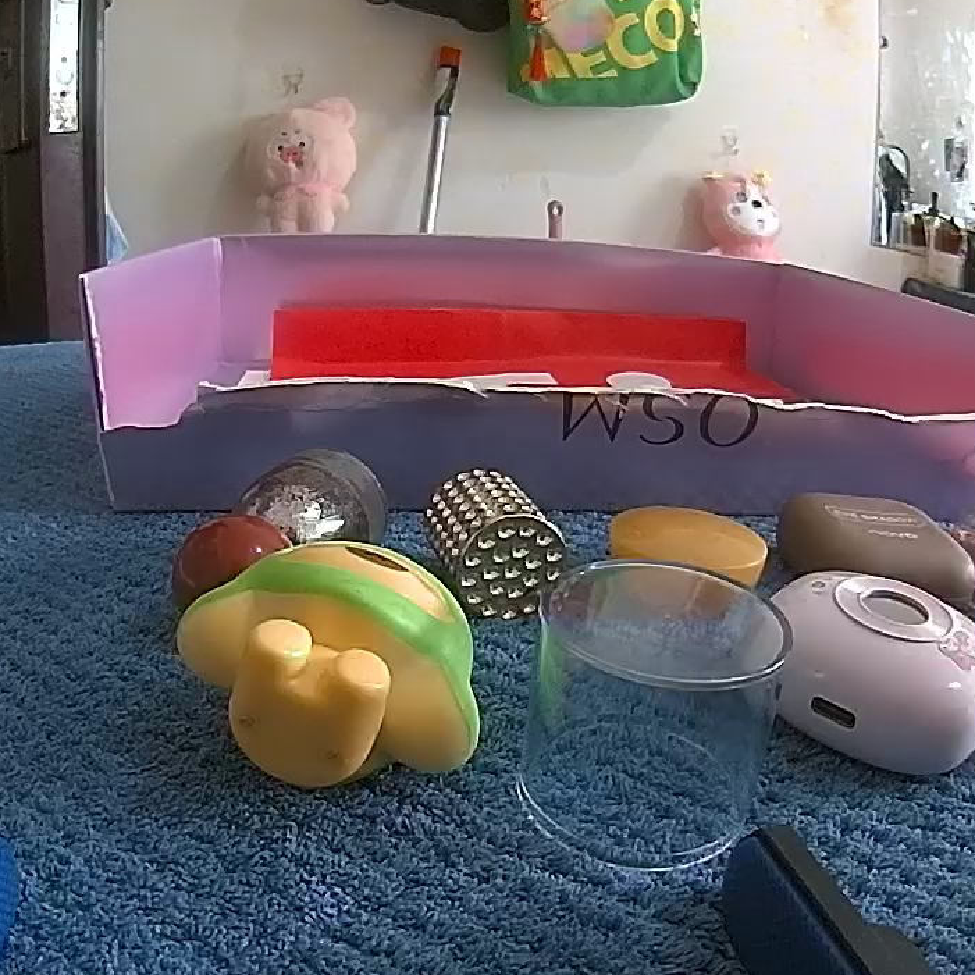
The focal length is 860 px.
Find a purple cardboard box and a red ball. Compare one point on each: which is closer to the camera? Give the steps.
Purple cardboard box: at (940, 433), depth: about 22.2 cm
Red ball: at (214, 552), depth: about 16.9 cm
Compare the depths: 16.9 < 22.2
Closer to the camera: red ball
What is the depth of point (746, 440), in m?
0.224
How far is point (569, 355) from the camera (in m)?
0.423
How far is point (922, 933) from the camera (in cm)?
9.6
